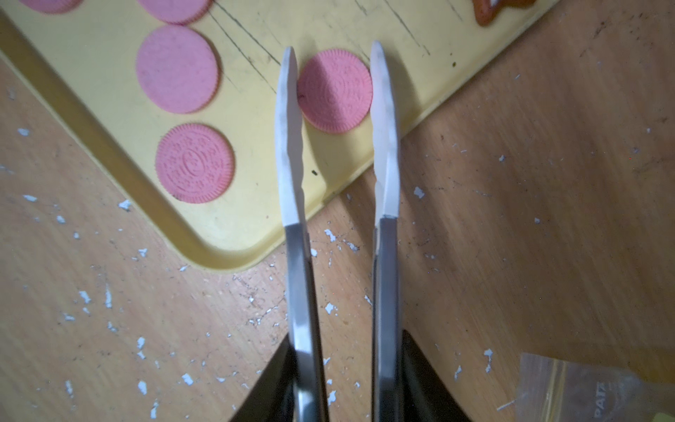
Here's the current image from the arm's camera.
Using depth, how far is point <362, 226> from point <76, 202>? About 6.7 inches.
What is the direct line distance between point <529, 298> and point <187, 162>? About 9.2 inches.
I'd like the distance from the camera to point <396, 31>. About 5.4 inches.
